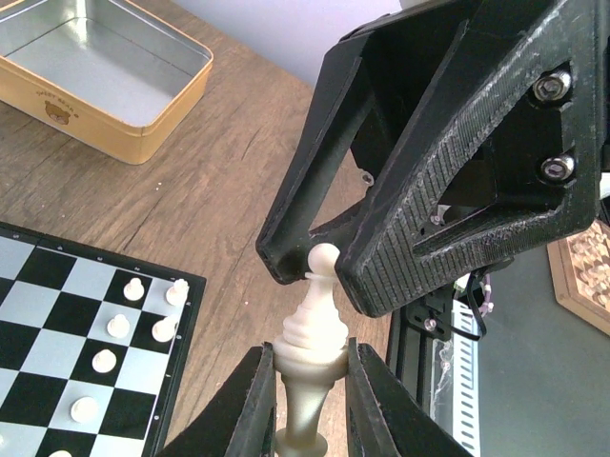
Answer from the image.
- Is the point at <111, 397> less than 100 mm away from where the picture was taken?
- No
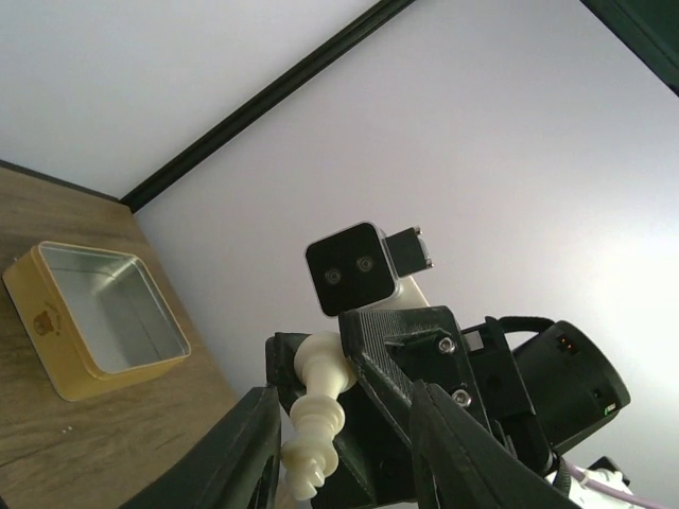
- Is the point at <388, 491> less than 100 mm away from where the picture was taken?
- No
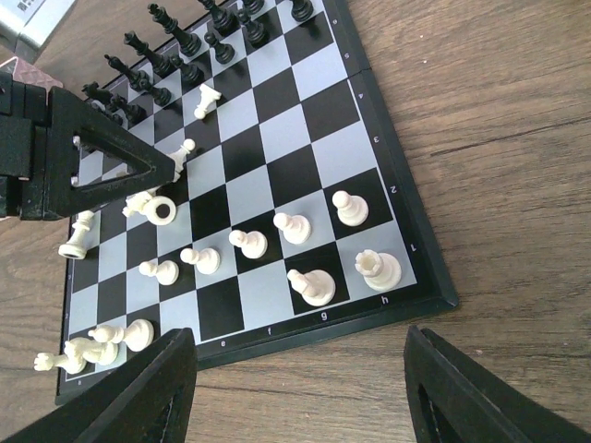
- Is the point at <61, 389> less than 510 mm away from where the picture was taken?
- Yes
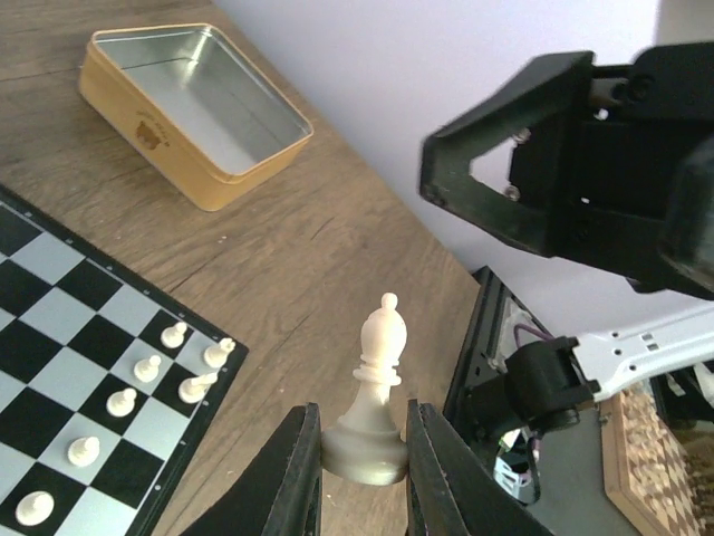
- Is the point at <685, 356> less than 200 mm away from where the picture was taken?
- No
